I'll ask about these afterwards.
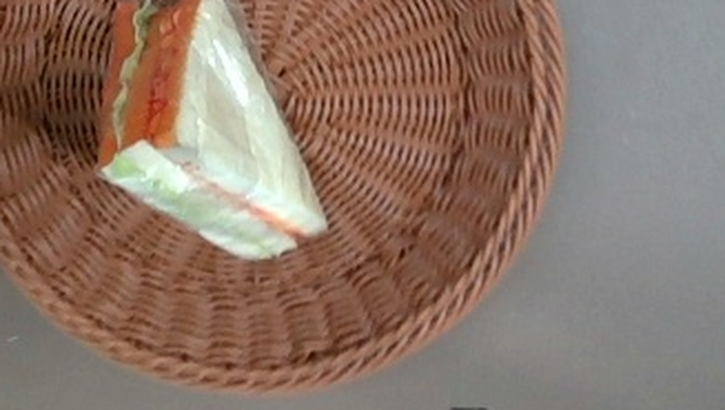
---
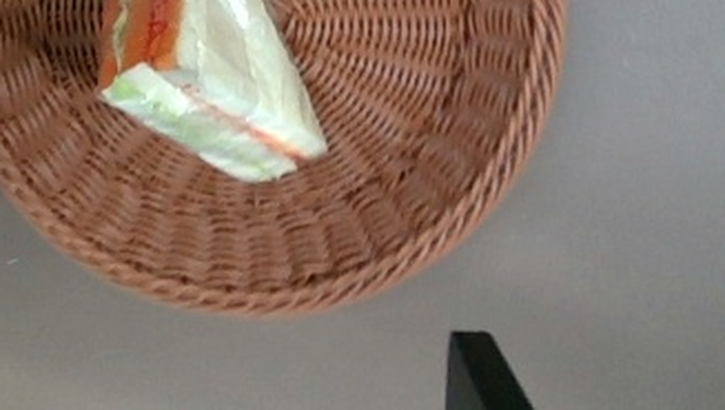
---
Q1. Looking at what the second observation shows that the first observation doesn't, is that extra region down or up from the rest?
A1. down

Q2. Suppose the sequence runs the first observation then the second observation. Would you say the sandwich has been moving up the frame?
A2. yes

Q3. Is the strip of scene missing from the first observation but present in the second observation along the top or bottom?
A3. bottom

